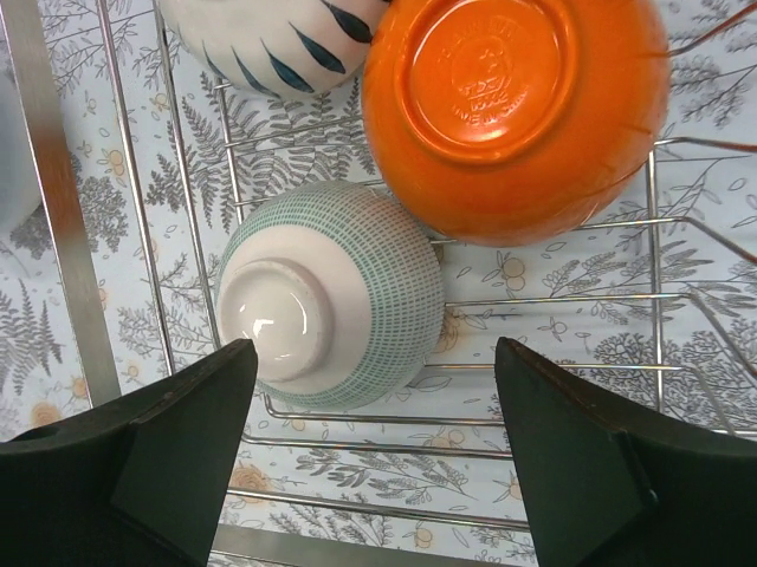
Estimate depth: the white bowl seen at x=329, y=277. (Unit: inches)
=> Its depth is about 6.9 inches.
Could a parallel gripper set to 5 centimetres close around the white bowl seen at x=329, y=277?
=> nope
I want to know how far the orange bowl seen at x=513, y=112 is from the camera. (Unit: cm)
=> Depth: 13.7 centimetres.
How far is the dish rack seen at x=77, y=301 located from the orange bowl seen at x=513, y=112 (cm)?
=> Somewhere around 17.0 centimetres.
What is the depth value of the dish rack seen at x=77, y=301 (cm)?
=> Estimated at 17.5 centimetres.
